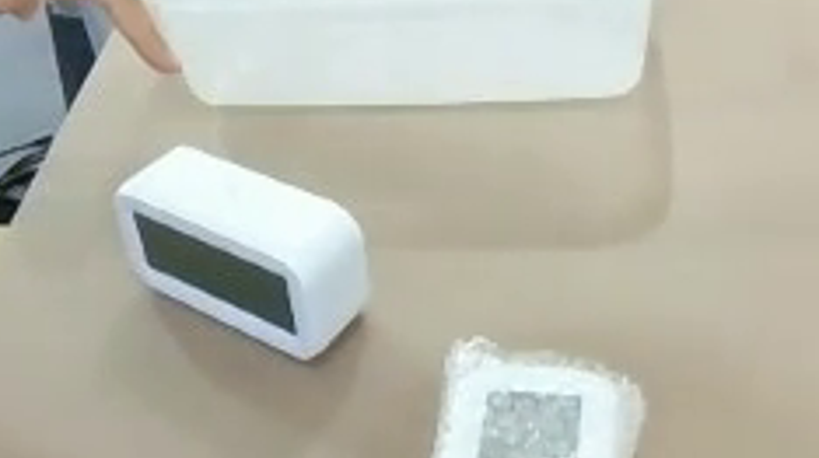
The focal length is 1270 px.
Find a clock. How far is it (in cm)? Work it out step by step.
Position in the image: (260, 253)
Opposite edges: (119, 191), (365, 303)
Span in pixels = √((365 - 119)² + (303 - 191)²) = 270 px
Real span ≈ 14.0 cm
Depth = focal length × real span / span in pixels = 1270 × 14.0 / 270 = 65.9 cm
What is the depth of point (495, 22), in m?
0.716
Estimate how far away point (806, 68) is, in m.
0.743
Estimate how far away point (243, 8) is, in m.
0.744
